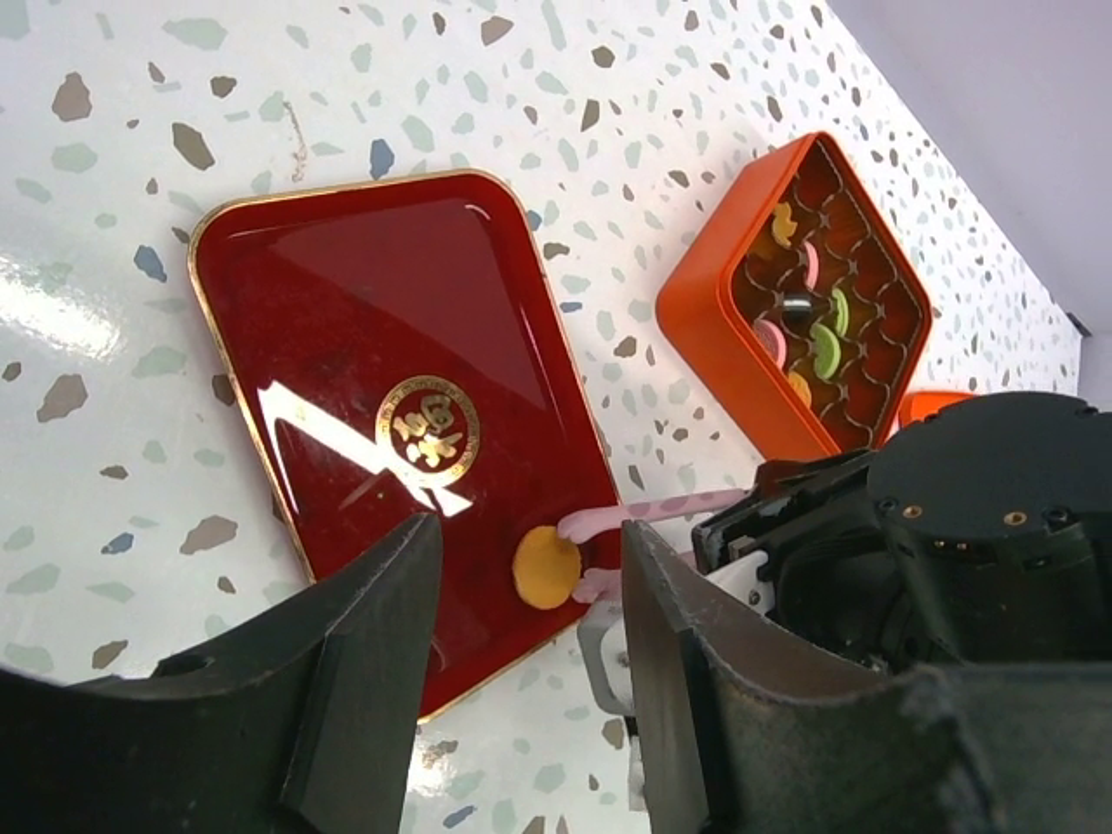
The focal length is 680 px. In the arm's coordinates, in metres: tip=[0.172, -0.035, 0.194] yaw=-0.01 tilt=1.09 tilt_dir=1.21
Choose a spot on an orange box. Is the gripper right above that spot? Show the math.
Orange box: at (716, 304)
Going straight down, the gripper lands at: (312, 524)
Offset right in the picture ~ 0.209 m
Offset up in the picture ~ 0.127 m
Picture right, in the arm's axes = (cos(yaw), sin(yaw)) = (cos(-0.01), sin(-0.01)) = (1.000, -0.010)
Picture up, in the arm's axes = (-sin(yaw), cos(yaw)) = (0.010, 1.000)
Move = offset right * picture right + offset up * picture up = 0.209 * (1.000, -0.010) + 0.127 * (0.010, 1.000) = (0.210, 0.125) m
Goal = tip + move = (0.172, -0.035) + (0.210, 0.125) = (0.382, 0.090) m
Length of the move = sqrt(0.210**2 + 0.125**2) = 0.244 m
Lined up (within 0.02 m)? 0.244 >= 0.02, so no
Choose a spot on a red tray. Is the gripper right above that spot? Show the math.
Red tray: at (384, 322)
Going straight down, the gripper lands at: (312, 524)
Offset right in the picture ~ 0.028 m
Offset up in the picture ~ 0.097 m
Picture right, in the arm's axes = (cos(yaw), sin(yaw)) = (cos(-0.01), sin(-0.01)) = (1.000, -0.010)
Picture up, in the arm's axes = (-sin(yaw), cos(yaw)) = (0.010, 1.000)
Move = offset right * picture right + offset up * picture up = 0.028 * (1.000, -0.010) + 0.097 * (0.010, 1.000) = (0.029, 0.097) m
Goal = tip + move = (0.172, -0.035) + (0.029, 0.097) = (0.201, 0.062) m
Length of the move = sqrt(0.029**2 + 0.097**2) = 0.101 m
Lined up (within 0.02 m)? 0.101 >= 0.02, so no
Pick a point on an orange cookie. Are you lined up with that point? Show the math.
Orange cookie: at (546, 560)
Going straight down, the gripper lands at: (312, 524)
Offset right in the picture ~ 0.119 m
Offset up in the picture ~ -0.019 m
Picture right, in the arm's axes = (cos(yaw), sin(yaw)) = (cos(-0.01), sin(-0.01)) = (1.000, -0.010)
Picture up, in the arm's axes = (-sin(yaw), cos(yaw)) = (0.010, 1.000)
Move = offset right * picture right + offset up * picture up = 0.119 * (1.000, -0.010) + (-0.019) * (0.010, 1.000) = (0.119, -0.020) m
Goal = tip + move = (0.172, -0.035) + (0.119, -0.020) = (0.291, -0.055) m
Length of the move = sqrt(0.119**2 + (-0.020)**2) = 0.121 m
Lined up (within 0.02 m)? 0.121 >= 0.02, so no
